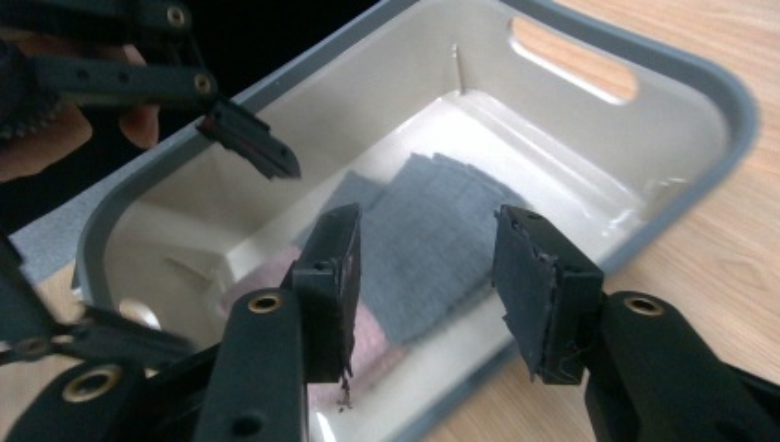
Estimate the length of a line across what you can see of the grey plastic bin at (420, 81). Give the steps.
True size ≈ 29.8 cm
Edge pixels: (97, 209), (745, 91)
Size in the image = sqrt((745 - 97)^2 + (209 - 91)^2) = 659 px
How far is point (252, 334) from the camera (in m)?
0.062
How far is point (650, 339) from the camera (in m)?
0.061
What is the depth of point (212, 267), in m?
0.271
